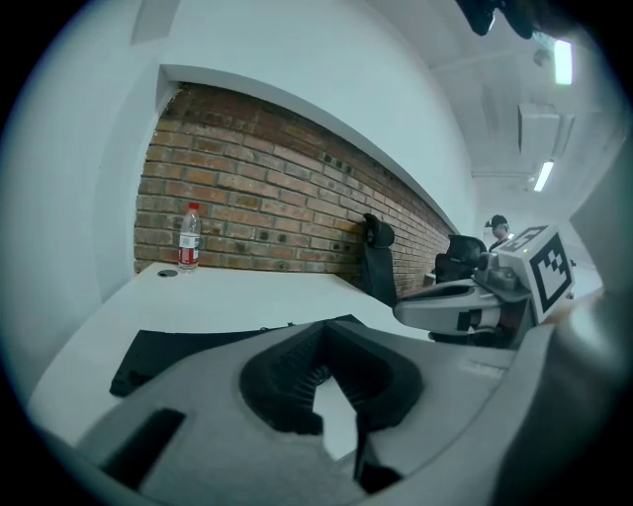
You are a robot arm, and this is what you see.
[request] Compute the depth of pixel column 325, row 223 in camera coordinates. Report lengths in mm. Roughly is fine.
[reply] 716 millimetres
[request] Pixel column 226, row 301 and pixel column 189, row 307: which is further from the camera?
[reply] Pixel column 226, row 301
[request] Camera-wise, pixel column 252, row 126 or pixel column 442, row 146, which is closer?
[reply] Pixel column 252, row 126
[request] Find the depth of pixel column 298, row 159. Report lengths in mm. Roughly is fine.
[reply] 582 millimetres
[request] Please tell me the depth of pixel column 214, row 203 as seen from the camera. Report lengths in mm. Roughly is fine.
[reply] 457 millimetres
[request] Pixel column 189, row 307 to pixel column 252, row 126, how far in mm? Roughly is fine.
[reply] 643 millimetres
[request] dist pixel column 214, row 203 to pixel column 226, row 301 in mm? Roughly is fine.
[reply] 358 millimetres
